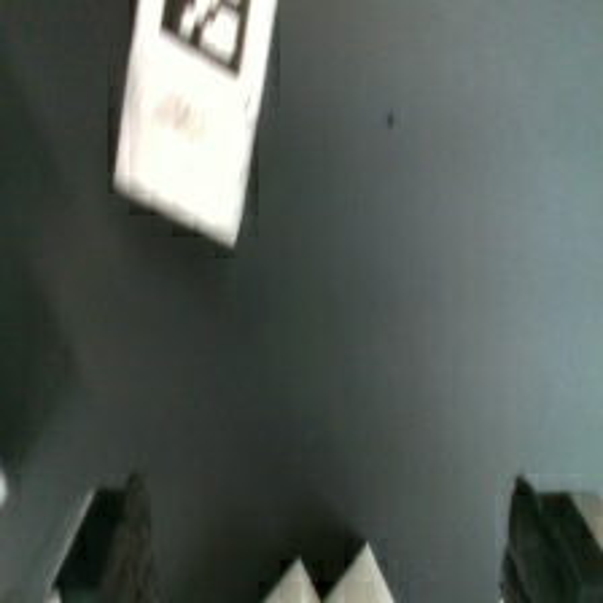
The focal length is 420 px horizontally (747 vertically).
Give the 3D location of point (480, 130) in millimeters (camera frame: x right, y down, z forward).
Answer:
(59, -31, 143)

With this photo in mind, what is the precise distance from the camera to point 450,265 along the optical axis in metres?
0.15

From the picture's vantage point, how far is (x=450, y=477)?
0.16 meters

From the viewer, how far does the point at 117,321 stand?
139mm

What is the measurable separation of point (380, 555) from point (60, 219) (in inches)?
5.01

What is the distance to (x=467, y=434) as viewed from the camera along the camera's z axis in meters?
0.16

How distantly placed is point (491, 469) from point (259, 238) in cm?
9.9

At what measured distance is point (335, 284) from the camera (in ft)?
0.47

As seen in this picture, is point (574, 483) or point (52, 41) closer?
point (52, 41)

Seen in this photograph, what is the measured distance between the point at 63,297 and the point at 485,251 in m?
0.14

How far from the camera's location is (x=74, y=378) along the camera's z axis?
0.14 meters

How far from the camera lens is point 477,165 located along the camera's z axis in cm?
14.4

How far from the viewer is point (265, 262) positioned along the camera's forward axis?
5.56 inches

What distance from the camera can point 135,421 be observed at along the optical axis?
0.14 m

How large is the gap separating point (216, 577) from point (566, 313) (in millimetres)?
137

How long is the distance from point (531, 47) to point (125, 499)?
142 millimetres

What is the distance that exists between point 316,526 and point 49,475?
0.09 meters

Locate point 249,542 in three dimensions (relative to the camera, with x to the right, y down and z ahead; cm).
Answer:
(-2.0, 5.0, 15.3)

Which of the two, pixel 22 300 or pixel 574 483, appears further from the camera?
pixel 574 483

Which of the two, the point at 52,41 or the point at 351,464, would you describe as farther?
the point at 351,464

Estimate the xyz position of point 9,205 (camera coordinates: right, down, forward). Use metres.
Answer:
(-0.091, -0.016, 0.131)
